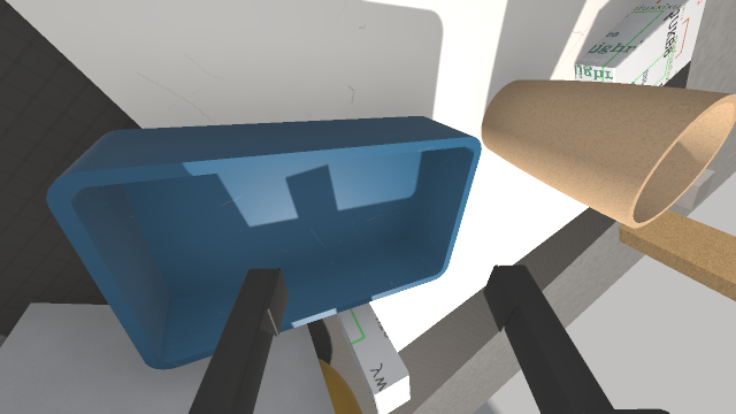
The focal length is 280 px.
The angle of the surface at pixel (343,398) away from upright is 3°.
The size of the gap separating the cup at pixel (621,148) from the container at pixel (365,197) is 41mm.
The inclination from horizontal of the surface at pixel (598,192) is 88°.
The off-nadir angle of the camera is 40°.
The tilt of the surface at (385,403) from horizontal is 0°.
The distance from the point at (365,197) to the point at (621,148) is 134mm.
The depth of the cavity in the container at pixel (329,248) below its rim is 41mm.
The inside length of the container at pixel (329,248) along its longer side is 166mm.
